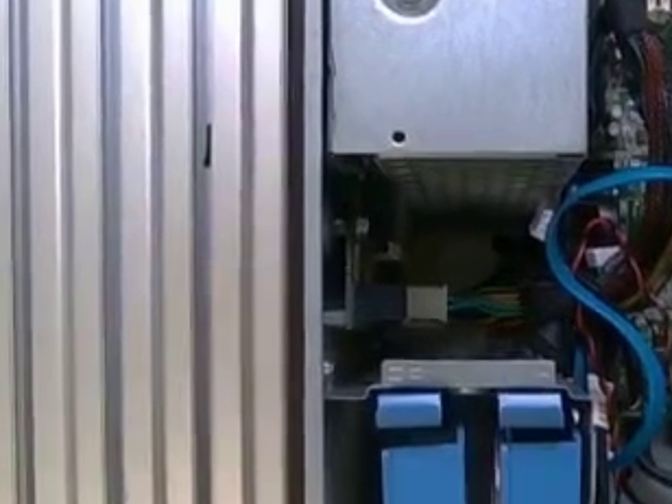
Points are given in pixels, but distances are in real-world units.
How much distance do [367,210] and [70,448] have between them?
21.2cm

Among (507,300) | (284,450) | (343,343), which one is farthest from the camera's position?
(284,450)

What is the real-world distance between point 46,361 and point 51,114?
0.346 feet

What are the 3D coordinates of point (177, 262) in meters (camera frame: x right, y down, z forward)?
(-0.066, 0.006, 0.387)

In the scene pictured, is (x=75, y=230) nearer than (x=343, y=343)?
No

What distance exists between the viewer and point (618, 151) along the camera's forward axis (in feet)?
1.071

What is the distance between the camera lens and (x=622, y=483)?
13.28 inches

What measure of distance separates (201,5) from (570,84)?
0.229 meters

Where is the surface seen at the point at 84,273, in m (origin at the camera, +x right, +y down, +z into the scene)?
(-0.106, 0.010, 0.392)

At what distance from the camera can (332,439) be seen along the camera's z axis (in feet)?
0.720

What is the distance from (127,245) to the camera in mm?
390

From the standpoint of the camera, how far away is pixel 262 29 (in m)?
0.392

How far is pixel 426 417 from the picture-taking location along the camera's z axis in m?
0.214

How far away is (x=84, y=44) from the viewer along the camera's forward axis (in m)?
0.400

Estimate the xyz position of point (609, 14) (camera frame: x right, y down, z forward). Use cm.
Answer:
(9.2, -8.0, 28.9)

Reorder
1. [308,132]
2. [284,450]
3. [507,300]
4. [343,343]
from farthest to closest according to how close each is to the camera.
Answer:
1. [284,450]
2. [507,300]
3. [343,343]
4. [308,132]

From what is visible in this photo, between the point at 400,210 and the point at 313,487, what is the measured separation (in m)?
0.094

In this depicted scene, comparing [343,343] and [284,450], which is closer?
[343,343]

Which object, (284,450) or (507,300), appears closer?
(507,300)

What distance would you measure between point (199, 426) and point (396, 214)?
0.545 feet

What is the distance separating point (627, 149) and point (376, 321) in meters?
0.143

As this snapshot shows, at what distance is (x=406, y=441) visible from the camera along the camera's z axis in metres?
0.216

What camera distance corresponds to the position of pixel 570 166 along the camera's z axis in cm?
22.1
